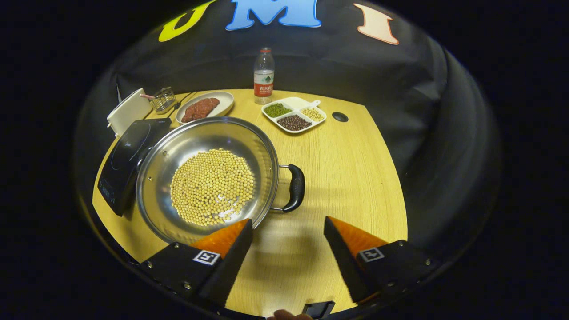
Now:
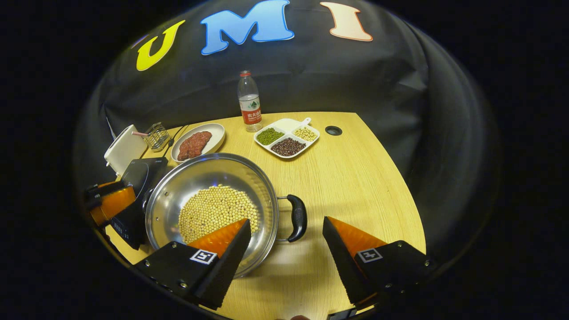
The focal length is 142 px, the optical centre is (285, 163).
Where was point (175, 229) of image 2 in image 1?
[167, 189]
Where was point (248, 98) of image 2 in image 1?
[263, 73]
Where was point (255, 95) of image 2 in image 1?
[270, 71]
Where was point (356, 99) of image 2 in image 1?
[368, 94]
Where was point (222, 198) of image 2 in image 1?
[221, 162]
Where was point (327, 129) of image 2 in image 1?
[334, 114]
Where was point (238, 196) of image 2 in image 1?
[238, 162]
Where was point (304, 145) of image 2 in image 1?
[309, 123]
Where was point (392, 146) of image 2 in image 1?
[393, 145]
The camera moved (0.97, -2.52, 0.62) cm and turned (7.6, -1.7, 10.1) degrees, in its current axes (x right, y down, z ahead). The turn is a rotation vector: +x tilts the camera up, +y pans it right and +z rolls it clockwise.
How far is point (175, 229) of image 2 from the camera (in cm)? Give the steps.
In image 1: (167, 189)
Lens distortion: too large to triangulate
Estimated depth ~ 20.5 cm
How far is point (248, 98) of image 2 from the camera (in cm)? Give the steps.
In image 1: (263, 73)
Lens distortion: too large to triangulate
Estimated depth ~ 36.4 cm
